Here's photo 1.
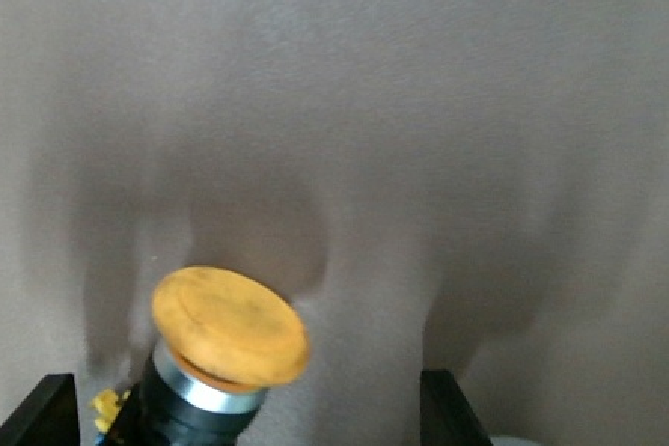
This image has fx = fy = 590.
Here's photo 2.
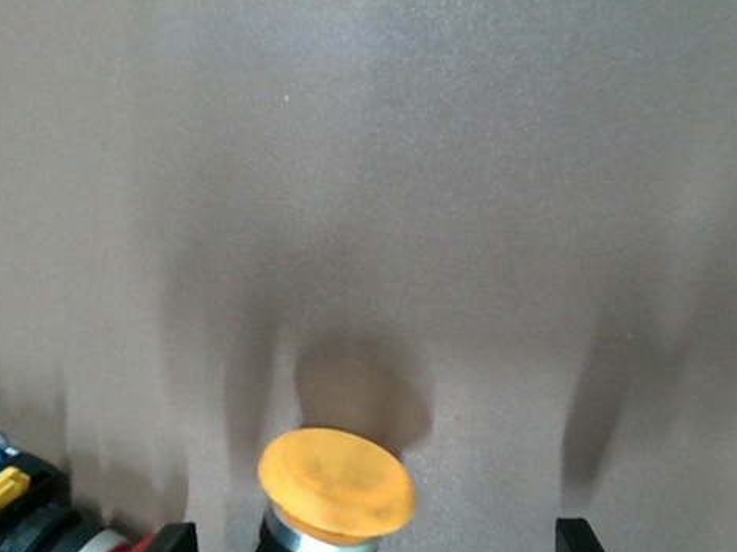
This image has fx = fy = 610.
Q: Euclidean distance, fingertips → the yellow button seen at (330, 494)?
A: 3.7 cm
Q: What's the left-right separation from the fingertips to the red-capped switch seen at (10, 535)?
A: left by 9.1 cm
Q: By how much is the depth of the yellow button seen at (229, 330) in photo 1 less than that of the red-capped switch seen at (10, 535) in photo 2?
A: 2.6 cm
